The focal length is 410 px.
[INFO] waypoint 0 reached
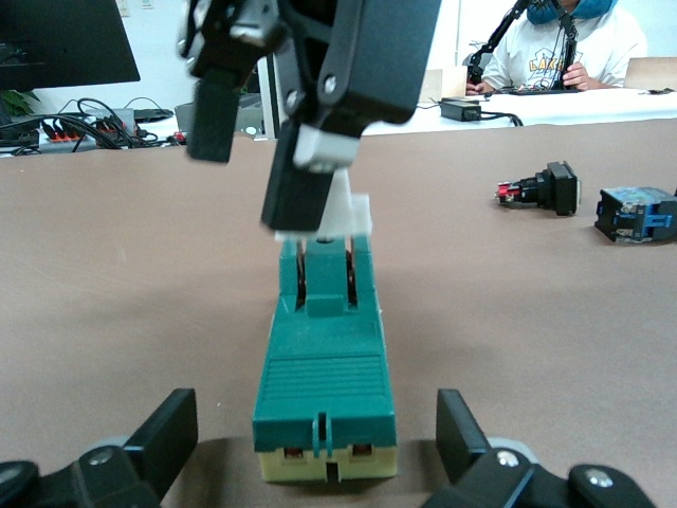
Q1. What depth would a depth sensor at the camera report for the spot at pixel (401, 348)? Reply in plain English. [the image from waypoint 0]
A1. The camera is 19.3 centimetres from the spot at pixel (401, 348).

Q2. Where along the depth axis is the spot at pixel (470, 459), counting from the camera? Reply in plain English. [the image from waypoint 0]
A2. Roughly 11.3 centimetres.

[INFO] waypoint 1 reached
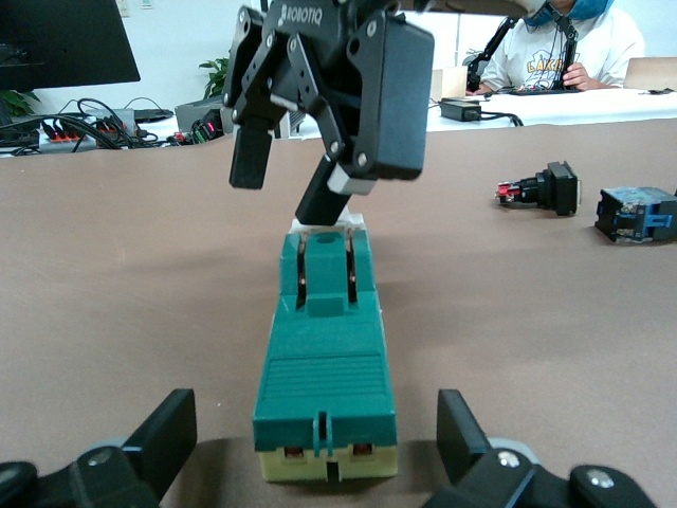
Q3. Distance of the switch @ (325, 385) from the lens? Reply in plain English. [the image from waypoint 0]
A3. It's roughly 13.2 centimetres from the lens.

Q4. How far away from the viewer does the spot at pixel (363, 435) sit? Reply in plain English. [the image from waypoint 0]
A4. Approximately 12.2 centimetres.

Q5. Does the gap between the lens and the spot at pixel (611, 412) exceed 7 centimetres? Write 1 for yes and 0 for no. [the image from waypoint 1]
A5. 1

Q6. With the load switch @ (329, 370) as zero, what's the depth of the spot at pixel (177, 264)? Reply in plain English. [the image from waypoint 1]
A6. About 14.8 centimetres further away.

